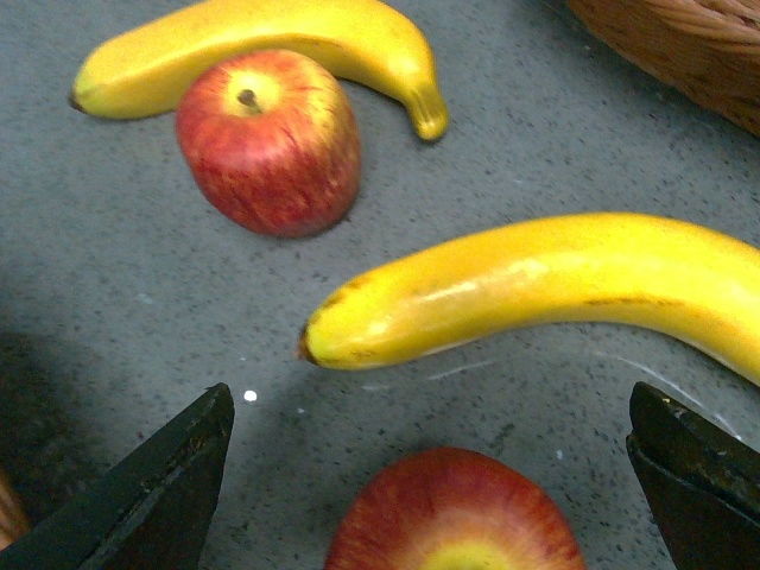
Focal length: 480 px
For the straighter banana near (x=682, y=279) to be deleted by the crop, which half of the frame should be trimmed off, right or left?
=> right
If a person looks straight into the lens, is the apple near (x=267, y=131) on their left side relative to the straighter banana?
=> no
